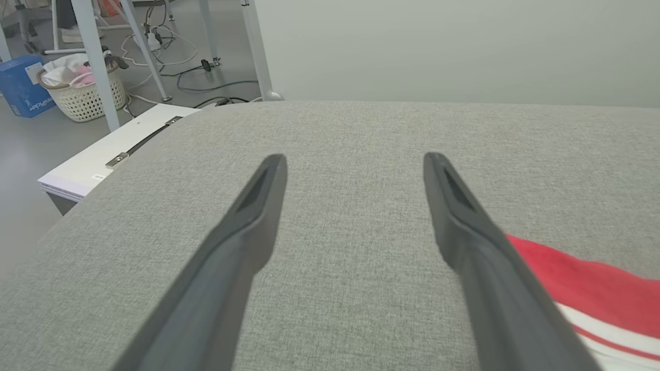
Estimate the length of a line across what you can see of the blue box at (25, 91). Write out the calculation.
True size ≈ 22.9 cm
Endpoints: (13, 59), (35, 114)
Apparent size = sqrt((35 - 13)^2 + (114 - 59)^2) = 59 px
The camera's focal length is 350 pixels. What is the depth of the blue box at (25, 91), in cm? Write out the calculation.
Depth = focal length * true size / apparent size = 350 * 22.9 / 59 = 135.8 cm
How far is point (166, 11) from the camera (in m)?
2.36
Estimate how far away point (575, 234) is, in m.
0.23
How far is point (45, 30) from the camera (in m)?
2.18
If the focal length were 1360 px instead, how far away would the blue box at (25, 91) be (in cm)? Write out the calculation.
Depth = focal length * true size / apparent size = 1360 * 22.9 / 59 = 527.9 cm
